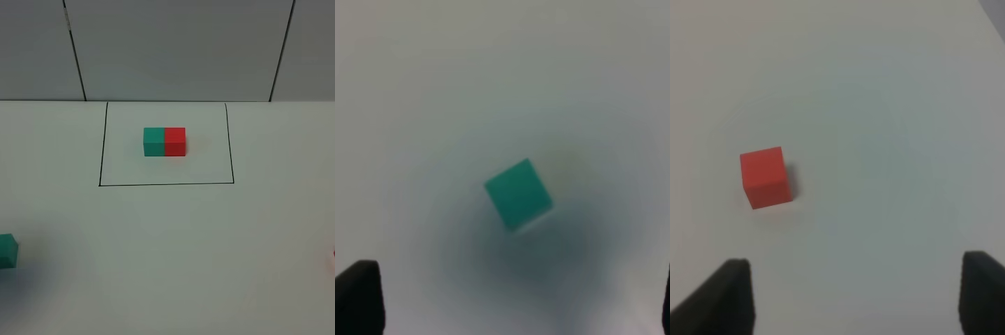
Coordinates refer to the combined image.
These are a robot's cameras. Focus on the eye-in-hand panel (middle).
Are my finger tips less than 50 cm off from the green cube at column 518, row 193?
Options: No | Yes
Yes
